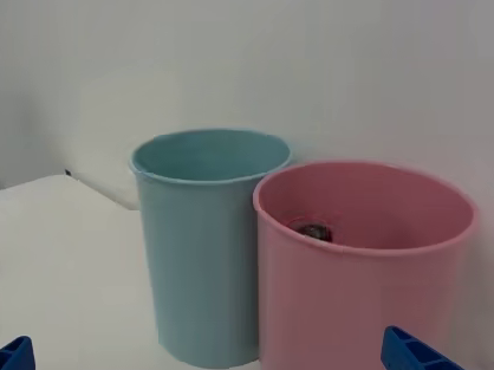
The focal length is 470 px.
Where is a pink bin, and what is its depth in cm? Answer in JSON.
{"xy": [363, 341], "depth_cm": 32.6}
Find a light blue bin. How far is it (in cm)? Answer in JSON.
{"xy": [206, 246], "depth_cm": 42.9}
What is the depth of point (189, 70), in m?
0.605
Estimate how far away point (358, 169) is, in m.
0.425
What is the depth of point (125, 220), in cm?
82.3
